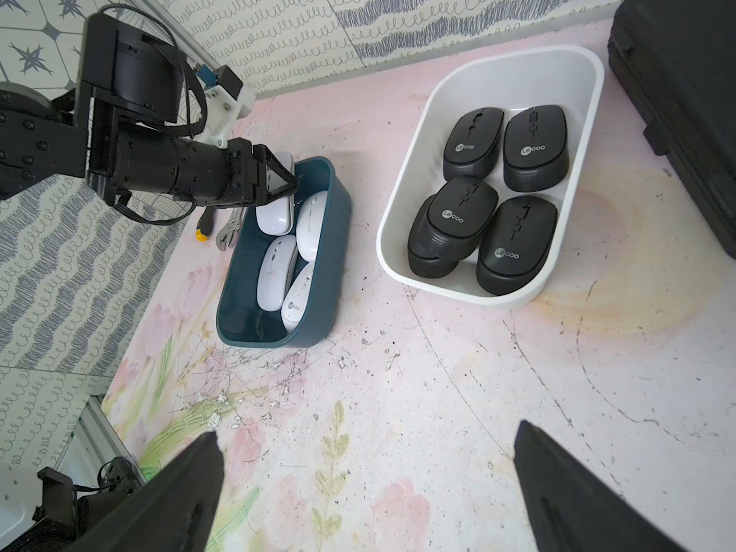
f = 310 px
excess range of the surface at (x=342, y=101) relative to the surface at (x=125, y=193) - 263 millimeters.
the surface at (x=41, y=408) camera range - 595 millimeters.
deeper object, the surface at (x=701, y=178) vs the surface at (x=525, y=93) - The surface at (x=525, y=93).
